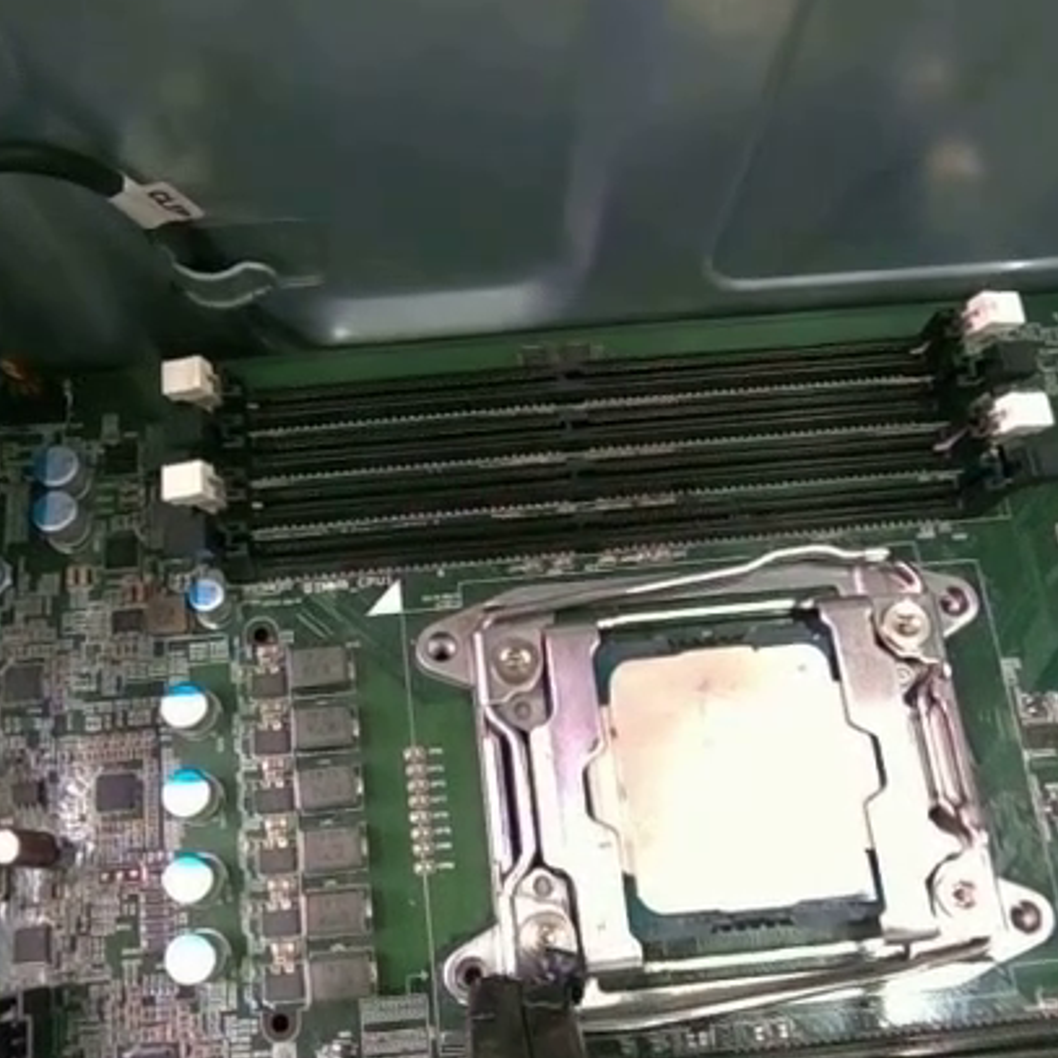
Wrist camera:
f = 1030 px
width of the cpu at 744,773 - 4.8 cm
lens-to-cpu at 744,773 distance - 17.4 cm
